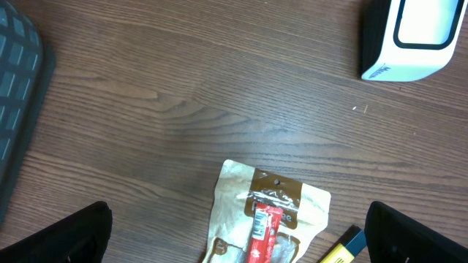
Prompt: If you slide a card upward over the picture from the bottom, which of the packet at [249, 186] or the yellow highlighter at [346, 250] disappears sooner?
a. the packet b. the yellow highlighter
Response: b.

Prompt: Which way should the wrist shift in the image, right or left, to go from hovering above the packet at [249, 186] to hovering above the yellow highlighter at [346, 250]?
a. left b. right
Response: b.

Prompt: If a robot misplaced the packet at [249, 186] onto the yellow highlighter at [346, 250]'s location, which direction in the image fixes it, left or right?
a. right b. left
Response: b.

Prompt: Treating the image as a 2D array with row 0 at the bottom, is the yellow highlighter at [346, 250] in a higher-numbered row than the packet at [249, 186]?
a. no b. yes
Response: a.

